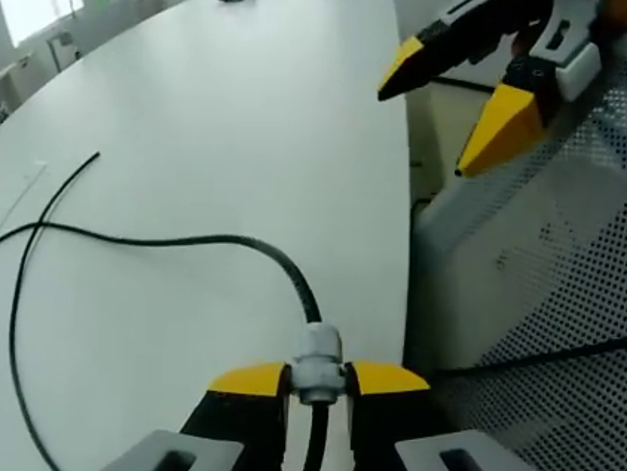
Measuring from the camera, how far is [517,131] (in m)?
0.115

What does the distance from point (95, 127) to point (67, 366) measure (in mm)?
430

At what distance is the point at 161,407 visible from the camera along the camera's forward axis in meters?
0.191

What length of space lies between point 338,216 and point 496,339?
18.1cm

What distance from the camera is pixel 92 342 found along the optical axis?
8.62 inches

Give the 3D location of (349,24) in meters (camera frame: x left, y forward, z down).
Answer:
(-0.099, 0.713, -0.574)

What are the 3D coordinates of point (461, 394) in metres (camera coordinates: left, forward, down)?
(-0.104, 0.184, 0.114)

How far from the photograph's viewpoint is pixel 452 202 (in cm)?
24.2

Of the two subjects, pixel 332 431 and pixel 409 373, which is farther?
pixel 332 431

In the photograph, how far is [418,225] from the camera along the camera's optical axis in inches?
11.21

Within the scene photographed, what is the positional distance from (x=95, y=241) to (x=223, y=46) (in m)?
0.572

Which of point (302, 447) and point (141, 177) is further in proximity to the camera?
point (141, 177)

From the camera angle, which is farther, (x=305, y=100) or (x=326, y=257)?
(x=305, y=100)

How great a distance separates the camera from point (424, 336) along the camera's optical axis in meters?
0.231

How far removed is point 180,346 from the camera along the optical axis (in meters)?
0.223

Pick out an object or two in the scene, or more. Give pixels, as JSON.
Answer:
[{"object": "cable gland", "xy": [317, 364]}]

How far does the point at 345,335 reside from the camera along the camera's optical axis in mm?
228

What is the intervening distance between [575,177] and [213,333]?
275mm
